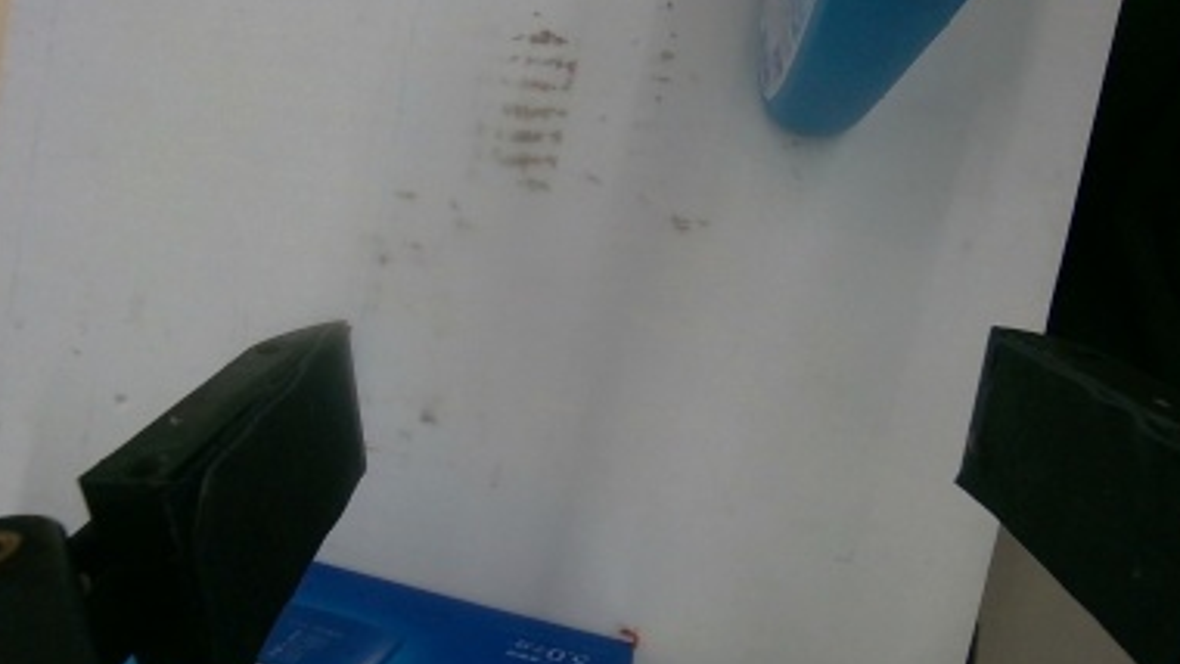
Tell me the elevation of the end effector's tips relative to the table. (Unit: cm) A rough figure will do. About 19 cm.
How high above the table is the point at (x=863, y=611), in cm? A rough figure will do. About 0 cm.
